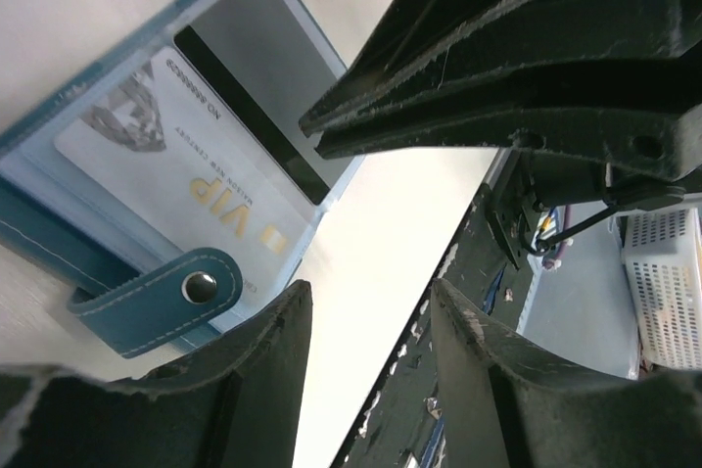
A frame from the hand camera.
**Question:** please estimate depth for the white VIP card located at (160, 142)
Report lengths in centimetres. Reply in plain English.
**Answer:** The white VIP card located at (160, 142) sits 14.1 cm from the camera.

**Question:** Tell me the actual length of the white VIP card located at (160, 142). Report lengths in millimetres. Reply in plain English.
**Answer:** Physically, the white VIP card located at (160, 142) is about 86 mm in length.

